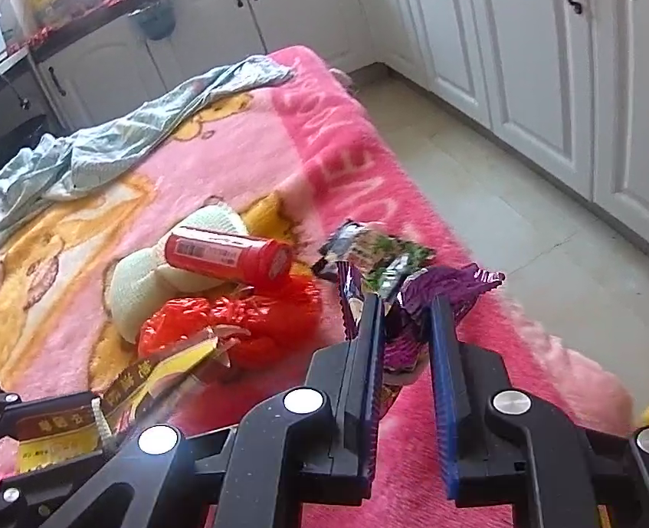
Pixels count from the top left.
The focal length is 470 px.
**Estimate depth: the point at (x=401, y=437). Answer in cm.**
About 22.5 centimeters

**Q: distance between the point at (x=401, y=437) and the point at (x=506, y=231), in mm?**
About 947 millimeters

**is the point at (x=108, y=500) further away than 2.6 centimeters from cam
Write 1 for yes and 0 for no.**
1

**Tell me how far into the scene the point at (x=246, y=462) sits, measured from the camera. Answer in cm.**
About 7.1 centimeters

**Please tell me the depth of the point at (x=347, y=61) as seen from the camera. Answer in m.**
About 1.780 meters

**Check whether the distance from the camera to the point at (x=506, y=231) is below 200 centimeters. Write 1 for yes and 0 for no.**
1

